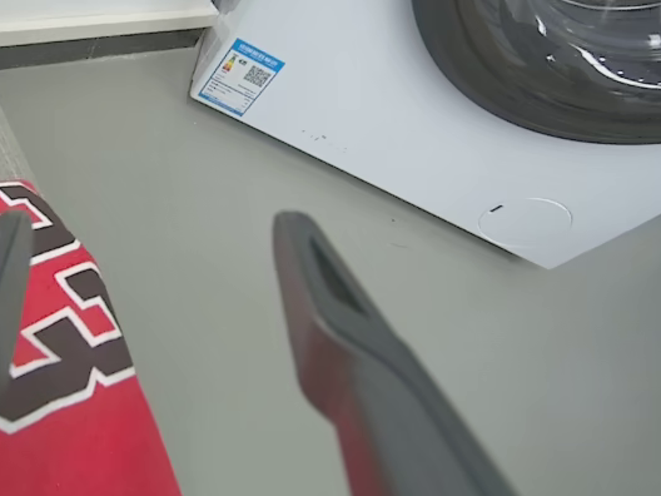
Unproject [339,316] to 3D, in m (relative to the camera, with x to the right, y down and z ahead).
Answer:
(0.001, 0.009, 0.088)

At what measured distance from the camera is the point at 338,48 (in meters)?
0.689

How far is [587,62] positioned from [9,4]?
57.4 centimetres

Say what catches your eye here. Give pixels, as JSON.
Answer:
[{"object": "white washing machine", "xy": [472, 127]}, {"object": "grey floor", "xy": [222, 163]}]

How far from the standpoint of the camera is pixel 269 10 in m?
0.652

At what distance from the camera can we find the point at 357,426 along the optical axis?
0.262ft

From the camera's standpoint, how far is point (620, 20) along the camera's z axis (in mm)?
662

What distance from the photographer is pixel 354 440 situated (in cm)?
8.1

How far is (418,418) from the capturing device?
77mm

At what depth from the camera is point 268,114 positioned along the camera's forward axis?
2.519ft

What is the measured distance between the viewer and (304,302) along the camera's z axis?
3.62 inches

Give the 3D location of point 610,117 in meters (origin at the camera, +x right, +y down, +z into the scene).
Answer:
(0.268, -0.132, 0.696)
